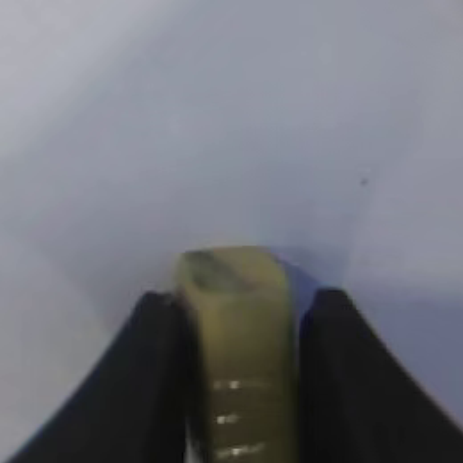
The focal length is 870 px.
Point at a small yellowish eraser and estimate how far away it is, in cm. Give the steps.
Location: (239, 417)
Opposite edges: (202, 403), (295, 389)
Apparent span = √((295 - 202)² + (403 - 389)²) = 94 px
Real span ≈ 1.1 cm
Depth = focal length × real span / apparent span = 870 × 1.1 / 94 = 10.2 cm
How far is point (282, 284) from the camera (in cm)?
10.7
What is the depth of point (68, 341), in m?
0.122
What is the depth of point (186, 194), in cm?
12.2
